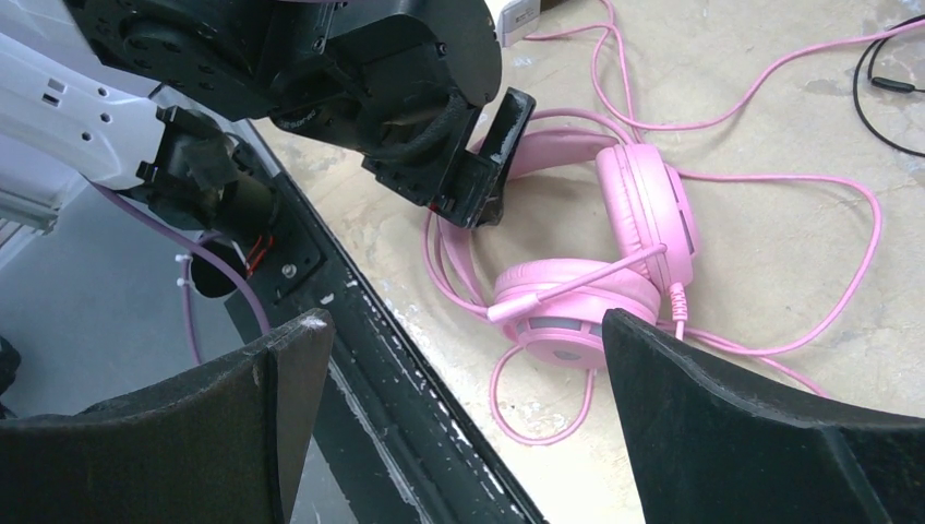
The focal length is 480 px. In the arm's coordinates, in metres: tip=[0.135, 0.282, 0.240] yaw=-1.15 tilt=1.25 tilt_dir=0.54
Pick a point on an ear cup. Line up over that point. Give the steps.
Ear cup: pixel (556, 332)
Spot straight below the gripper: (575, 385)
Offset right in the image ≈ 0.004 m
Offset up in the image ≈ 0.023 m
Image right, in the arm's axes = (cos(yaw), sin(yaw)) = (cos(-1.15), sin(-1.15)) = (0.408, -0.913)
Image up, in the arm's axes = (-sin(yaw), cos(yaw)) = (0.913, 0.408)
Move = offset right · image right + offset up · image up = 0.004 · (0.408, -0.913) + 0.023 · (0.913, 0.408) = (0.023, 0.006) m
Target = tip + move = (0.135, 0.282) + (0.023, 0.006) = (0.158, 0.288) m
Distance to move = √(0.023² + 0.006²) = 0.024 m
Lined up before moving (within 0.02 m)? 0.024 ≥ 0.02, so no
